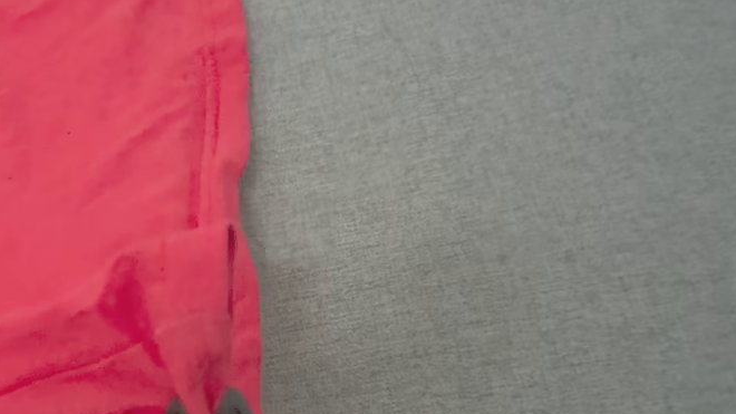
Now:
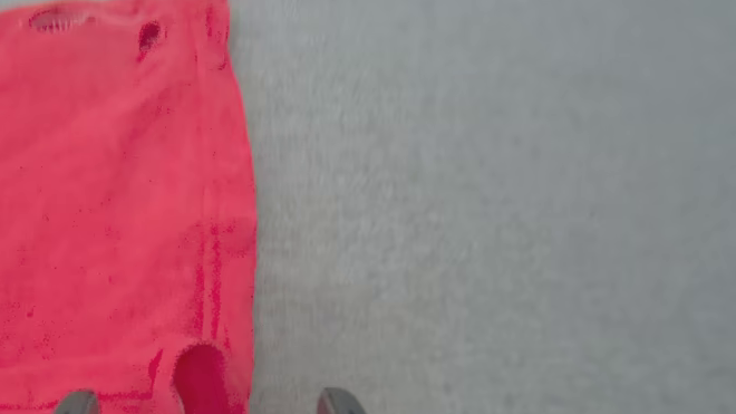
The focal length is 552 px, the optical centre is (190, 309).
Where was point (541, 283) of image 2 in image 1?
[589, 137]
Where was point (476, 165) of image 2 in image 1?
[502, 40]
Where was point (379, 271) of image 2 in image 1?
[416, 165]
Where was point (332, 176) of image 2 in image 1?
[356, 89]
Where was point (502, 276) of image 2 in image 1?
[545, 139]
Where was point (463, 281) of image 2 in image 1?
[504, 154]
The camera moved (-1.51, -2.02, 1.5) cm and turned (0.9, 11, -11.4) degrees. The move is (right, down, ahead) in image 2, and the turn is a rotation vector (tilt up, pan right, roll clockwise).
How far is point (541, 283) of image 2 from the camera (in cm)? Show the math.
Same point in image 1: (589, 137)
Lens distortion: too large to triangulate
Depth ~ 17.7 cm
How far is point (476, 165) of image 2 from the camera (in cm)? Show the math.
Same point in image 1: (502, 40)
Lens distortion: small
With the camera's turn undone = (502, 40) rotated by (-0.9, -11, 11.4) degrees = (414, 124)
Shift in x = 414 - 476 = -62 px
Pixels from centre = 414 - 190 = 224 px
Depth = (focal length * move right - pixels from centre * move ahead) / shift = (552 * (-1.51) - 224 * 1.5) / (-62) = (-833.52 - 336) / (-62) = -1169.52 / (-62) = 18.9 cm
